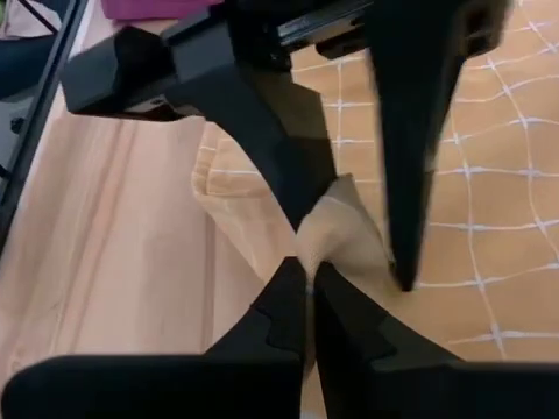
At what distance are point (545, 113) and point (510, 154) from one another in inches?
1.54

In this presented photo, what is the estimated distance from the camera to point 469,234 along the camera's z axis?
0.195 m

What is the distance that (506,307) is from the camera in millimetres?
175

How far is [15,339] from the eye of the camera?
20.0cm

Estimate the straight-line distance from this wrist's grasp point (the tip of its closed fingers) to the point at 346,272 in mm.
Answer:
11

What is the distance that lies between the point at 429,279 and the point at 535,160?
0.317 feet

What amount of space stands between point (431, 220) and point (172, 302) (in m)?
0.145

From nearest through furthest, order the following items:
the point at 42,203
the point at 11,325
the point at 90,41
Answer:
the point at 11,325 → the point at 42,203 → the point at 90,41

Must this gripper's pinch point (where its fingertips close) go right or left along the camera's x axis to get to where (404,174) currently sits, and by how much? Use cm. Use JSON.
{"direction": "right", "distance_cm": 2.6}

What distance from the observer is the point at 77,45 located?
1.090ft

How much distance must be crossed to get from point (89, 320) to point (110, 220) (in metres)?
0.062

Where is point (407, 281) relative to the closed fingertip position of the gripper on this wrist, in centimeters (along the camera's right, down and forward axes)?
(3.3, 0.4, 1.1)

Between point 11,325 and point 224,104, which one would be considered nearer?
point 224,104

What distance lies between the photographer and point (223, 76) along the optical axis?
0.105 metres

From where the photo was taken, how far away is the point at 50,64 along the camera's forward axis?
0.324m

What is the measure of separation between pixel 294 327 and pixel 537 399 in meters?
0.038

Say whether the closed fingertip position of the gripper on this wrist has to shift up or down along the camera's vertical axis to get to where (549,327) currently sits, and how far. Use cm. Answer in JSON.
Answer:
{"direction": "down", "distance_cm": 3.4}

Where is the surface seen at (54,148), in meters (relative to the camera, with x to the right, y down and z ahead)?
(-0.165, -0.045, 0.270)

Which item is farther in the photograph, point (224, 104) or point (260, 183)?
point (260, 183)

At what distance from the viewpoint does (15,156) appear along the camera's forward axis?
0.890ft

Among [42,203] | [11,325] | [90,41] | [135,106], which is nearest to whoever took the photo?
[135,106]

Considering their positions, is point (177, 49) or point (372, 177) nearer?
point (177, 49)

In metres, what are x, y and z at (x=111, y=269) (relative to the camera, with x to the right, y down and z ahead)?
(-0.097, 0.035, 0.214)

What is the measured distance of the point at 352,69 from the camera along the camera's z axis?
0.873 ft

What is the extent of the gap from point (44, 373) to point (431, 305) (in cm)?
17.8

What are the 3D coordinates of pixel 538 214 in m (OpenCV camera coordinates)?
(0.134, 0.003, 0.195)

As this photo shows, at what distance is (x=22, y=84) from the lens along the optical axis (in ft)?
3.346
